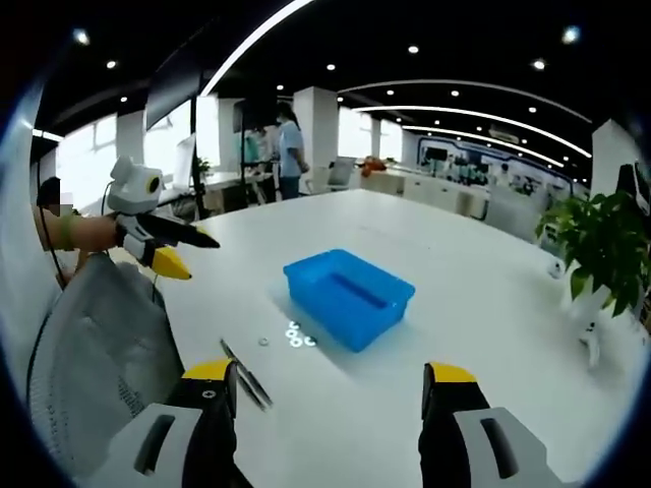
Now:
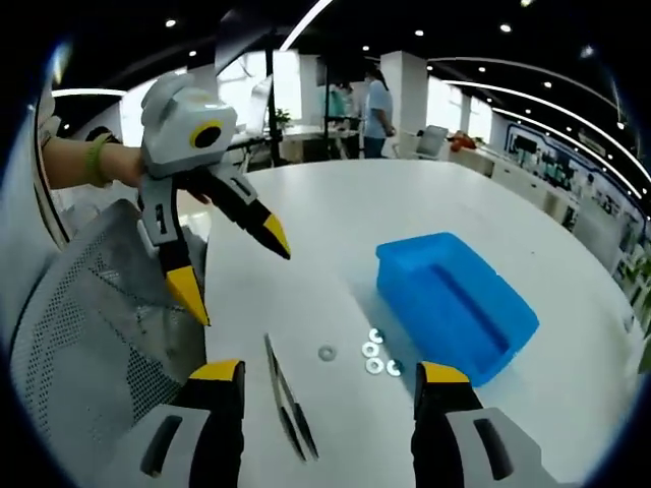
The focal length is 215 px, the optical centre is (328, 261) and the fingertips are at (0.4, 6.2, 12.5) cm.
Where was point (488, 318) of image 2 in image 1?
[374, 296]
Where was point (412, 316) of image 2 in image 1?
[316, 308]
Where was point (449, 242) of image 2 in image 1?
[339, 255]
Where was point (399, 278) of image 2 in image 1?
[305, 286]
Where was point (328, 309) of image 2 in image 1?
[258, 315]
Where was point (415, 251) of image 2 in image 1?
[314, 266]
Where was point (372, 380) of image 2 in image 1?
[297, 351]
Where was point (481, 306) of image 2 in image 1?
[371, 292]
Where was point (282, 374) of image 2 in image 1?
[236, 358]
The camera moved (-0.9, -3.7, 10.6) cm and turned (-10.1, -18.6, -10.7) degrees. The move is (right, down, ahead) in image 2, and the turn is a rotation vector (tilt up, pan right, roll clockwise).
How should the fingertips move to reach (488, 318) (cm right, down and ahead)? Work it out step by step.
Same point in image 1: (374, 296)
Lens distortion: too large to triangulate
Depth ≈ 19.1 cm
Right of the camera ≈ 18.5 cm
Down from the camera ≈ 6.6 cm
Offset = (right, down, depth) − fingertips = (18.5, 6.6, 19.1) − (0.4, 6.2, 12.5) = (18.1, 0.4, 6.6) cm
Between the fingers? no
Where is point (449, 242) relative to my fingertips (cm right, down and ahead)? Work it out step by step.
Same point in image 1: (339, 255)
Lens distortion: too large to triangulate
Depth ≈ 24.4 cm
Right of the camera ≈ 15.4 cm
Down from the camera ≈ -2.4 cm
Offset = (right, down, depth) − fingertips = (15.4, -2.4, 24.4) − (0.4, 6.2, 12.5) = (15.0, -8.6, 11.9) cm
Between the fingers? no
